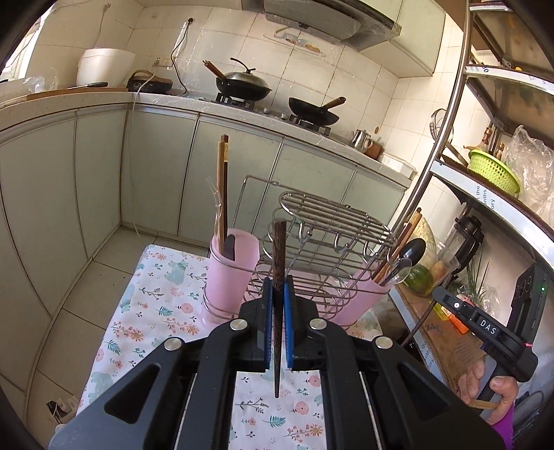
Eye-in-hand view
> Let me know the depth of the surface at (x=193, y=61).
101.9 centimetres
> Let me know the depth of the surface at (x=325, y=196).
104.8 centimetres
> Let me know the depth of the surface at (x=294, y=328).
7.8 centimetres
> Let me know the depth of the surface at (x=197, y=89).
113.8 centimetres
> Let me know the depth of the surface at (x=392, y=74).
114.8 centimetres
